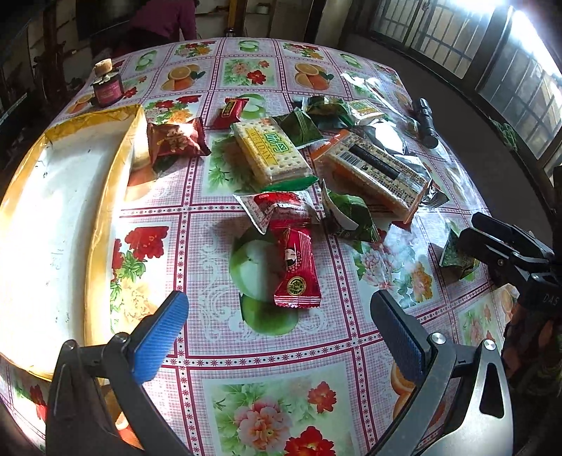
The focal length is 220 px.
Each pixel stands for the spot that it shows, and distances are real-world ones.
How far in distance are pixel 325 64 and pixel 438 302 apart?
45.8cm

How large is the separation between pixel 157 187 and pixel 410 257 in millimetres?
251

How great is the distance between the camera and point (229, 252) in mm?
157

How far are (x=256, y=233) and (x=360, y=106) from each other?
28.0cm

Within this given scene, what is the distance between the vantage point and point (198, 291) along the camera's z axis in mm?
138

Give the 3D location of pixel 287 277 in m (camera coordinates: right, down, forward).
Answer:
(0.005, 0.030, 0.138)

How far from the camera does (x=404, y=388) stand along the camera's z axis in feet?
0.382

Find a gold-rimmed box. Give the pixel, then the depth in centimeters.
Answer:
(106, 196), 12.3 centimeters

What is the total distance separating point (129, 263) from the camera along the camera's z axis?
5.39 inches

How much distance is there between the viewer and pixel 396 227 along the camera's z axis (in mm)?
199

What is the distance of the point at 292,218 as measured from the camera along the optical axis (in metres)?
0.165

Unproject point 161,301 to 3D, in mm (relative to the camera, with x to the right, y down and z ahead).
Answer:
(-82, 49, 129)

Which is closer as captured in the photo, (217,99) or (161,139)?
(161,139)

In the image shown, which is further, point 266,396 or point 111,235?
point 111,235

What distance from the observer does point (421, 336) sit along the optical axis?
6.2 centimetres

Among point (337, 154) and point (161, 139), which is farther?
point (337, 154)

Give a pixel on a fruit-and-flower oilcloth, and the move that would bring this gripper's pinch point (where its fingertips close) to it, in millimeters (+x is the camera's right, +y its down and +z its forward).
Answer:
(266, 354), offset (-8, 45, -7)

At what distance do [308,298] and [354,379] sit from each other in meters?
0.072

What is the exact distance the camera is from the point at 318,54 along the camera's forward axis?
359 millimetres
